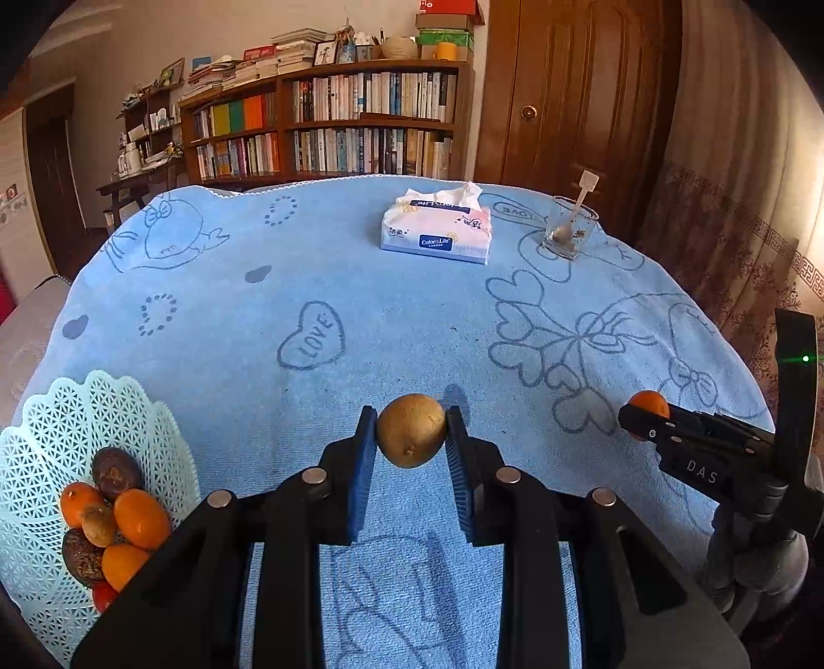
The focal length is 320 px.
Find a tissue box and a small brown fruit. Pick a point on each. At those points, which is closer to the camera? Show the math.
Tissue box: pixel (416, 226), depth ≈ 34.5 cm
Small brown fruit: pixel (413, 421), depth ≈ 10.8 cm
Depths: 10.8 < 34.5
Closer: small brown fruit
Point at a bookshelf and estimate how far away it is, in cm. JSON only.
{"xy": [290, 133], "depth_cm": 120.0}
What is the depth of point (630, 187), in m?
1.027
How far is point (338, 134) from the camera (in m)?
1.170
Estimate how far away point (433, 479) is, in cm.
18.2
